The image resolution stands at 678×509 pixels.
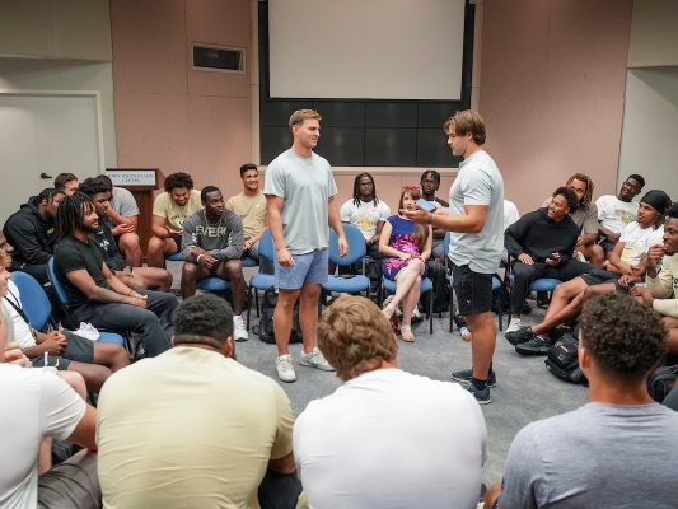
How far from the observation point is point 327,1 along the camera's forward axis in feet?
26.1

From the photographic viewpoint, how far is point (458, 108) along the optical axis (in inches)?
326

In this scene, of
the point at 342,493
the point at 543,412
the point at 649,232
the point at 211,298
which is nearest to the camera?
the point at 342,493

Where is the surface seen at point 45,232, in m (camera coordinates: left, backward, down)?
(2.19, -4.73, -0.17)

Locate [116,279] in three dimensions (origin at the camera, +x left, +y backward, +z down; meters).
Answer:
(1.39, -3.97, 0.16)

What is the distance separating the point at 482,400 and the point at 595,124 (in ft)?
15.5

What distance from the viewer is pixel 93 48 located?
24.6ft

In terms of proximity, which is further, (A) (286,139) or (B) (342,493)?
(A) (286,139)

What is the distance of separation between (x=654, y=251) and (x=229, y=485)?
3171 millimetres

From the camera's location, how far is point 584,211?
577cm

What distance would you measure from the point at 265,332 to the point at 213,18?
15.9ft

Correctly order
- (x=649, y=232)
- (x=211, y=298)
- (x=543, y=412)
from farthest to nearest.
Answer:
1. (x=649, y=232)
2. (x=543, y=412)
3. (x=211, y=298)

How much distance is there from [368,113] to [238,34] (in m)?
1.93

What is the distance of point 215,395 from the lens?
5.27 feet

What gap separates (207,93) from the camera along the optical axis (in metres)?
8.06

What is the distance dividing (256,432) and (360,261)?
12.9ft

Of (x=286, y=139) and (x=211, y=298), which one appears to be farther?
(x=286, y=139)

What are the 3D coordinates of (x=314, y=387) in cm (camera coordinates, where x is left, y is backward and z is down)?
(15, -386, 81)

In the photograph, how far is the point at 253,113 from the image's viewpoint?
27.1 feet

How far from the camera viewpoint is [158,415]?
1571mm

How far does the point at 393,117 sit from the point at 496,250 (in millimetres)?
5015

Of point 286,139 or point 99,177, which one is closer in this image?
point 99,177

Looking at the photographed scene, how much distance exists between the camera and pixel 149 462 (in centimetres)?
153
